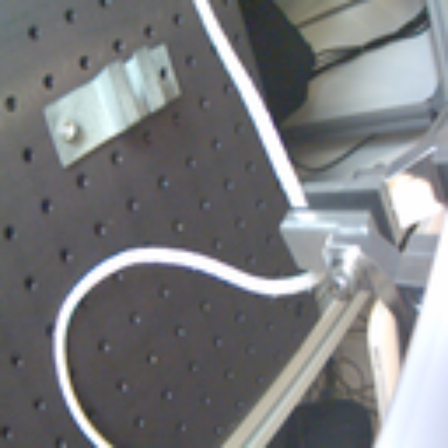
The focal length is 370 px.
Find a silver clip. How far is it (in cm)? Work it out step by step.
Pixel: (106, 106)
Opposite edges: (97, 79), (127, 127)
Span in pixels = sqrt((127 - 97)**2 + (127 - 79)**2) = 57 px
Actual span ~ 3.3 cm
Distance from the camera = focal length * actual span / span in pixels = 370 * 3.3 / 57 = 21.4 cm
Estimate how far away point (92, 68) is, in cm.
21.4
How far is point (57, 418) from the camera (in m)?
0.205
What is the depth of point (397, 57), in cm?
84.8
